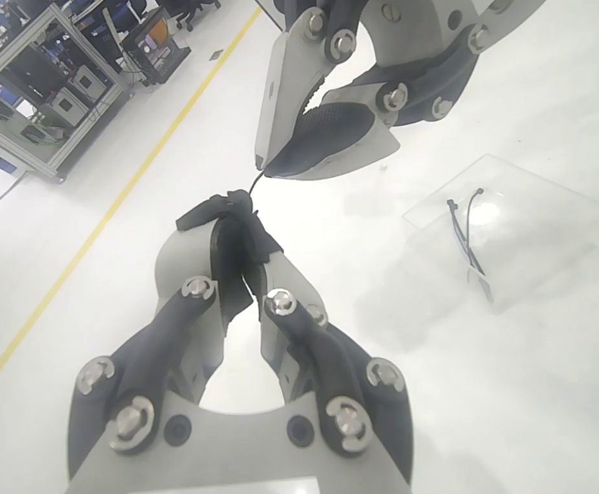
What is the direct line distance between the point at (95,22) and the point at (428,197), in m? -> 3.415 m
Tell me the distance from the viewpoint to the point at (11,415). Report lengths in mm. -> 1274 mm
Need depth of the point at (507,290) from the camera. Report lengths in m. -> 0.276 m
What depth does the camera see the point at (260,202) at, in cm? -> 42.5 cm
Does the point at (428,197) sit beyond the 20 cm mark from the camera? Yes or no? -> yes
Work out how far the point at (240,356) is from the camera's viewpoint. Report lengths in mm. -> 325 mm
